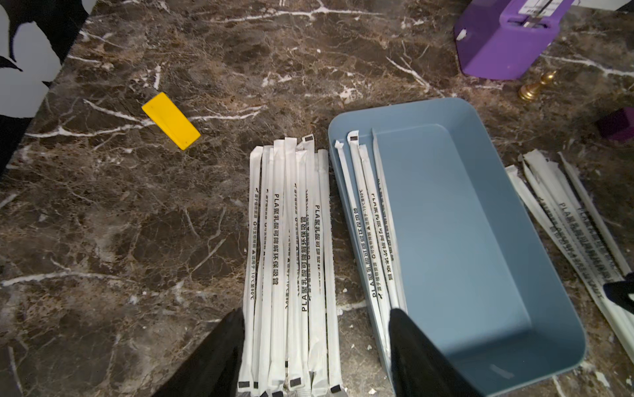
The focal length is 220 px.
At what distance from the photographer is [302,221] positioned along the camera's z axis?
249mm

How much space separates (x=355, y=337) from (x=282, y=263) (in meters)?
0.101

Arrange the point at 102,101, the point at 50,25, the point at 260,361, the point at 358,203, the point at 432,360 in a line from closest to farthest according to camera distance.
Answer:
1. the point at 432,360
2. the point at 260,361
3. the point at 358,203
4. the point at 102,101
5. the point at 50,25

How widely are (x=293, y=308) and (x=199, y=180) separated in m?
0.173

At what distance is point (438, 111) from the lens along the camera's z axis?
285mm

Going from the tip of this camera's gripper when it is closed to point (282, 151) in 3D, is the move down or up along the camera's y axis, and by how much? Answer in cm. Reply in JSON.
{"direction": "up", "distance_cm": 9.7}

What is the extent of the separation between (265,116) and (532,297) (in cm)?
36.2

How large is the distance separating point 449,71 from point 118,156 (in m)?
0.473

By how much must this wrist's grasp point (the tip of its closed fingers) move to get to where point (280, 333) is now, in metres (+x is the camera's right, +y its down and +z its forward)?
(-0.030, 0.077, 0.119)

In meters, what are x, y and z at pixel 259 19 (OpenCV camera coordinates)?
(-0.083, -0.259, 0.354)

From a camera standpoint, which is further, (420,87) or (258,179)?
(420,87)

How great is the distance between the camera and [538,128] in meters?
0.318

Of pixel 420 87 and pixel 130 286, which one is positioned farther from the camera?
pixel 420 87

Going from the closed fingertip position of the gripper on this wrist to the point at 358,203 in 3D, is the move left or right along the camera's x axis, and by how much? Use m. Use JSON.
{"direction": "right", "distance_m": 0.055}

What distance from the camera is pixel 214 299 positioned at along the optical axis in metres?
0.227

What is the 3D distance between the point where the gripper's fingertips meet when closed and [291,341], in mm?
146

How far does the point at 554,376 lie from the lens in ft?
0.614

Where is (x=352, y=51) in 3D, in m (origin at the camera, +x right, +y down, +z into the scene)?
(0.063, -0.204, 0.344)

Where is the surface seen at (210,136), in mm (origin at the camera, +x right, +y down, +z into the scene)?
(-129, -68, 285)

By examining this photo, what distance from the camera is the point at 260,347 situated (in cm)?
21.1

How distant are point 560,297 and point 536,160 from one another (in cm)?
15.6

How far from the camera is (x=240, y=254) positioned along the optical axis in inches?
9.54

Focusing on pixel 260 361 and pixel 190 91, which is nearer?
pixel 260 361

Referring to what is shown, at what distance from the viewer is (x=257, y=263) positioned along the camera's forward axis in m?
0.240

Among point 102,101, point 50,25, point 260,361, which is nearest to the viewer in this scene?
point 260,361

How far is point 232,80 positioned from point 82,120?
193mm

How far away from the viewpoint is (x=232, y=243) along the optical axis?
0.805 feet
